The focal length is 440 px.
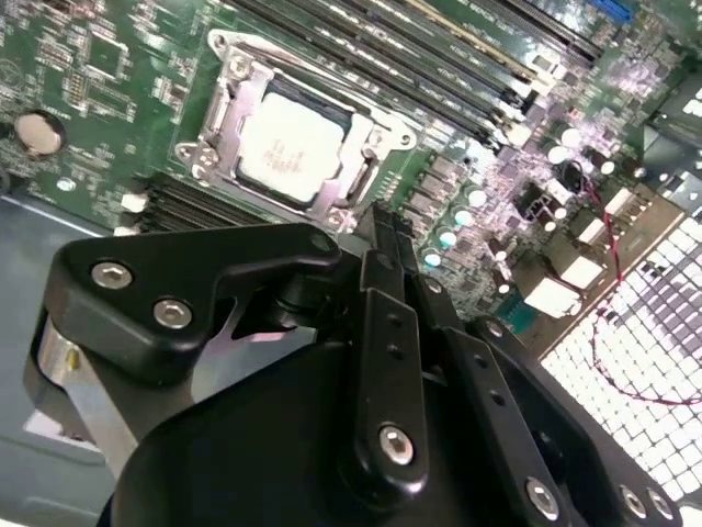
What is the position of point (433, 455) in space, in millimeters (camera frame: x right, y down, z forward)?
(14, 32, 73)

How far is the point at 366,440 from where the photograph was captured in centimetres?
6.1

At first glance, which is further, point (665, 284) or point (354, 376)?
point (665, 284)

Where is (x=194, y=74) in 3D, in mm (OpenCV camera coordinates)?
(-70, -85, 197)

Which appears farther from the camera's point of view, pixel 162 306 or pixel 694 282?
pixel 694 282

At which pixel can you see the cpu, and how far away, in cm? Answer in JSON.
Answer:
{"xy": [287, 146], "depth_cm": 20.4}

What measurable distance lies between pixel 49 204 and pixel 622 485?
273mm

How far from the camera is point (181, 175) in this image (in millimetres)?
223

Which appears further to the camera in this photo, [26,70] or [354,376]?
[26,70]

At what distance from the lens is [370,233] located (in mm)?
143

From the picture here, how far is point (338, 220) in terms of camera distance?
0.227 m

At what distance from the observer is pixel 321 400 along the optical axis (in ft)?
0.242

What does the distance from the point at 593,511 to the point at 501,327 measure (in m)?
0.051

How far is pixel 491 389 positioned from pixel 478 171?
153mm

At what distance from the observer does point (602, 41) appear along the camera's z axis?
18.3 centimetres

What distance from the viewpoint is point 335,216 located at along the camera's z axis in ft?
0.739

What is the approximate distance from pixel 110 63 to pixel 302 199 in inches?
4.18

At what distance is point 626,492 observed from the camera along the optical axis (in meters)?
0.077
